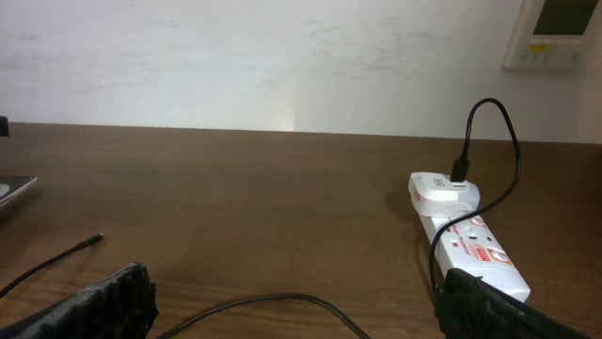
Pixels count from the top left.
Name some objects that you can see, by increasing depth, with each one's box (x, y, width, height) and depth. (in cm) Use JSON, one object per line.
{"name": "white power strip", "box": [408, 173, 123, 129], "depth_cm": 31.0}
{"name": "white wall thermostat", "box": [503, 0, 99, 70], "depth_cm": 50.6}

